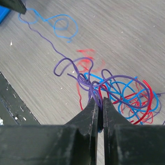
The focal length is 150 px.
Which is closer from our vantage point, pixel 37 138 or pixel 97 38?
pixel 37 138

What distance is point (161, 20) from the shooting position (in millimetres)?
379

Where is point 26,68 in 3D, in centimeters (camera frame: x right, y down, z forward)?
(-18.5, -4.8, 54.5)

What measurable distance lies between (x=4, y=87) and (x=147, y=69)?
486 mm

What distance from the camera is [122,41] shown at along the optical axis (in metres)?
0.417

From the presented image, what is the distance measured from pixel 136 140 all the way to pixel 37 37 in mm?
562

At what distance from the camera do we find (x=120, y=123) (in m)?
0.081

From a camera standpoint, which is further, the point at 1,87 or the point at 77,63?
the point at 1,87

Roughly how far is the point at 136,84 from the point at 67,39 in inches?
10.17

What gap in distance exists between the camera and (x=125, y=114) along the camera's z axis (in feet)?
1.278

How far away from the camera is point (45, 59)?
518mm

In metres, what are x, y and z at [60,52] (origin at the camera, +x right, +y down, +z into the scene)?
(-0.069, -0.094, 0.498)

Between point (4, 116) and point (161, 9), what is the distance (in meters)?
0.591

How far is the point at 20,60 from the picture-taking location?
561 millimetres

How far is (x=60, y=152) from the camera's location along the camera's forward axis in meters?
0.032

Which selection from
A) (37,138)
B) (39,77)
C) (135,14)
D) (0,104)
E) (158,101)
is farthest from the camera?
(0,104)

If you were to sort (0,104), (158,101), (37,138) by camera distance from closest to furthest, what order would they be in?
(37,138), (158,101), (0,104)

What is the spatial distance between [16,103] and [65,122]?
0.643 ft

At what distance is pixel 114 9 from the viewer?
439 mm

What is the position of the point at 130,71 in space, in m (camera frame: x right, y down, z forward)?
(0.129, -0.029, 0.399)

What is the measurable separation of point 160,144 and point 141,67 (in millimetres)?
388

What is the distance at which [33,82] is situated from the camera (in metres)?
0.526
